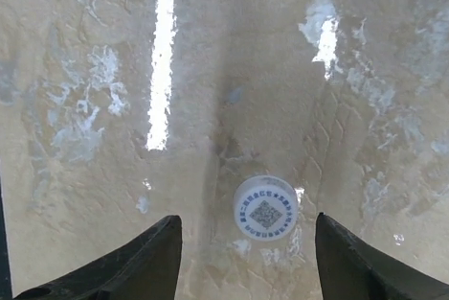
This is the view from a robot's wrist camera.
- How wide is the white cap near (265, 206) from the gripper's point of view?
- 3.1 cm
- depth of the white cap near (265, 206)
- 18.3 cm
